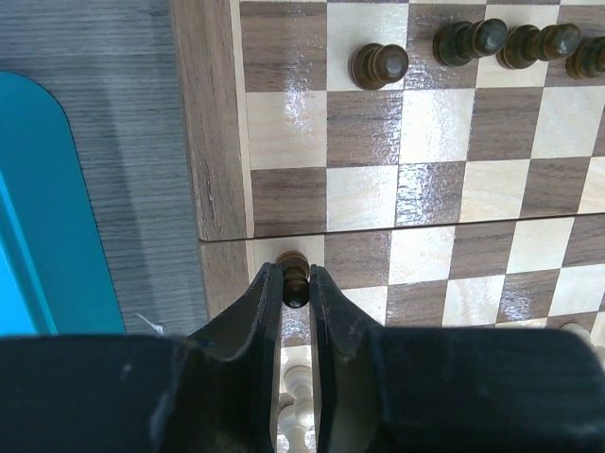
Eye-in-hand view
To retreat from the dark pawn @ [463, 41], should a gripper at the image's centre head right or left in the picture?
left
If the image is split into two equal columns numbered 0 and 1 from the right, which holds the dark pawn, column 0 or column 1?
column 0
